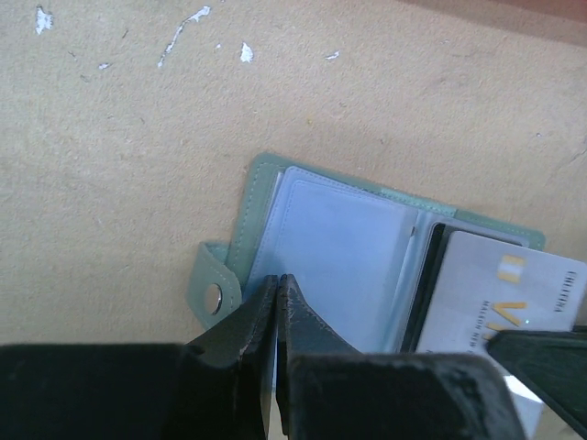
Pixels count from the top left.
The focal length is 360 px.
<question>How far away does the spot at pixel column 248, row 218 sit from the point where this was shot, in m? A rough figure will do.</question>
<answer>0.15 meters</answer>
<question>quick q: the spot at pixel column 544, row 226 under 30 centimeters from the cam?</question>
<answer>yes</answer>
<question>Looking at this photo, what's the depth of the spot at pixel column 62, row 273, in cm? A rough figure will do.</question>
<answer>14 centimeters</answer>
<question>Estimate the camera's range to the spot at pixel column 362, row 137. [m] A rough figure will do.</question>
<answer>0.16 meters</answer>
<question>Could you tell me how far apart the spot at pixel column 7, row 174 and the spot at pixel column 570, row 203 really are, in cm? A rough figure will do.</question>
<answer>26 centimeters</answer>
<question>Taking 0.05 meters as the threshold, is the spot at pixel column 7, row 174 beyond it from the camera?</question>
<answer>yes</answer>
